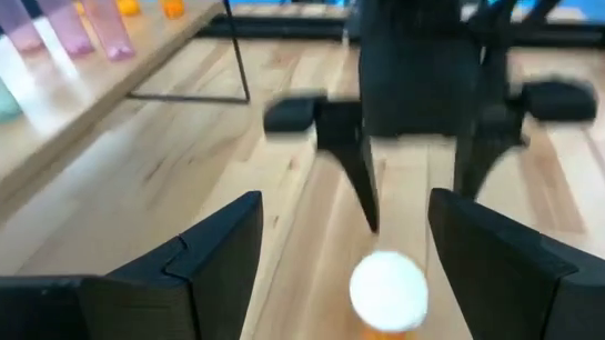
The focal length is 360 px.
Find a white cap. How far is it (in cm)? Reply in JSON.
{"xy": [389, 282], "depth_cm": 21.5}
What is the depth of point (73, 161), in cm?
43.6
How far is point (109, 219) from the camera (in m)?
0.36
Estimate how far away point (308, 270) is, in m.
0.30
